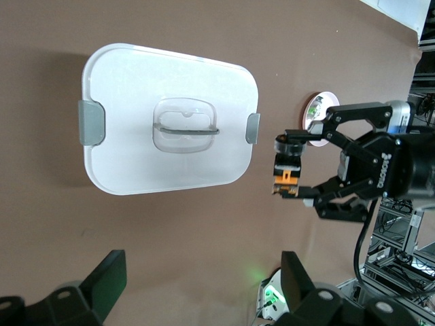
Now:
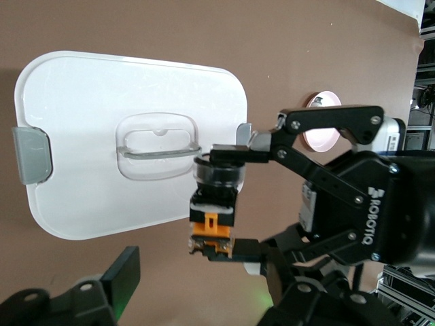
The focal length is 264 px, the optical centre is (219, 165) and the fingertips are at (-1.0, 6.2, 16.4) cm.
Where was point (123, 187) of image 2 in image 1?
[155, 156]
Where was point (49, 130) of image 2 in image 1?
[105, 104]
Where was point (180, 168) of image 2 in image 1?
[200, 145]
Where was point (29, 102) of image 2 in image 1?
[94, 81]
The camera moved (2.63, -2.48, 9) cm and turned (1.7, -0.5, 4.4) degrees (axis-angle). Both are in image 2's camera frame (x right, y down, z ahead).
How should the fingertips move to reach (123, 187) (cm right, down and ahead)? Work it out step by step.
Same point in image 1: (155, 156)
Lens distortion: small
Without the rotation = (155, 156) rotated by (-1.7, 0.5, -4.4) degrees = (157, 169)
Parallax in x = 157 - 123 = 34 px
Pixels from centre = 157 - 219 = -62 px
Depth = (focal length * move right - pixels from centre * move ahead) / parallax = (264 * 2.63 - (-62) * 9) / 34 = (694.32 - (-558)) / 34 = 1252.32 / 34 = 36.8 cm
Right of the camera = (x - centre x) * depth / focal length = (123 - 219) * 36.8 / 264 = -13.4 cm
Down from the camera = (y - centre y) * depth / focal length = (187 - 165) * 36.8 / 264 = 3.1 cm
Offset = (right, down, depth) - fingertips = (-13.4, 3.1, 36.8) - (-1.0, 6.2, 16.4) = (-12.4, -3.1, 20.4) cm
If I closed now, would that point be between the fingertips? no
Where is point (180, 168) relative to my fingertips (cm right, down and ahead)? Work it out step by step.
Same point in image 1: (200, 145)
Lens distortion: small
Without the rotation = (200, 145) rotated by (-1.7, 0.5, -4.4) degrees = (201, 154)
Parallax in x = 201 - 180 = 21 px
Pixels from centre = 201 - 219 = -18 px
Depth = (focal length * move right - pixels from centre * move ahead) / parallax = (264 * 2.63 - (-18) * 9) / 21 = (694.32 - (-162)) / 21 = 856.32 / 21 = 40.8 cm
Right of the camera ≈ -6.0 cm
Down from the camera ≈ 0.3 cm
Offset = (right, down, depth) - fingertips = (-6.0, 0.3, 40.8) - (-1.0, 6.2, 16.4) = (-5.0, -5.9, 24.4) cm
If I closed now, would that point be between the fingertips? no
